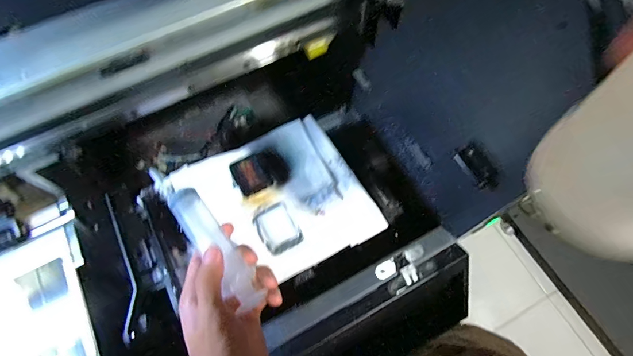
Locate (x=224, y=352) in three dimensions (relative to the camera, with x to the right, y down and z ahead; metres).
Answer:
(-0.072, 0.136, 0.270)

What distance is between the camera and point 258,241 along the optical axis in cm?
38.2

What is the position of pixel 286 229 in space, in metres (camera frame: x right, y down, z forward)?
(-0.033, 0.057, 0.381)

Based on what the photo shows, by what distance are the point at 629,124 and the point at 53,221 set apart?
480 millimetres

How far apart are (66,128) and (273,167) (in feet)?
0.679

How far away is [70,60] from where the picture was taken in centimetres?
28.7

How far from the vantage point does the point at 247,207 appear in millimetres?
401

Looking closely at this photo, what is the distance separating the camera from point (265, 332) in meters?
0.407

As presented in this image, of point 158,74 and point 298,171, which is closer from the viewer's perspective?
point 158,74

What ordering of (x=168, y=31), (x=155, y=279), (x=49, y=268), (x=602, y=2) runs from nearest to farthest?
(x=602, y=2) → (x=168, y=31) → (x=49, y=268) → (x=155, y=279)

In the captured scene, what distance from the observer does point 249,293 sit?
309mm

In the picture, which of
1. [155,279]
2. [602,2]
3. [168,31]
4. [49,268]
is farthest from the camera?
[155,279]

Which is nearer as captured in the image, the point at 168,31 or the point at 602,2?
the point at 602,2

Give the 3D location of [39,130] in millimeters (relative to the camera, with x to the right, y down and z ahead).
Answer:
(-243, -42, 306)

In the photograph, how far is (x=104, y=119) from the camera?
0.323 meters

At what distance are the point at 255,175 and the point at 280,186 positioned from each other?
3.1cm

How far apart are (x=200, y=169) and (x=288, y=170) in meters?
0.107

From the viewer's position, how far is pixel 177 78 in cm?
33.5

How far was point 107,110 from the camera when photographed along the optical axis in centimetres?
31.7

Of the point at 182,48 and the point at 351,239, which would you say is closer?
the point at 182,48

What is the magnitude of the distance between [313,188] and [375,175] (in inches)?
4.89

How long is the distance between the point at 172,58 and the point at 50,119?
115mm

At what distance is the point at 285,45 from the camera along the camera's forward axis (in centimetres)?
36.8
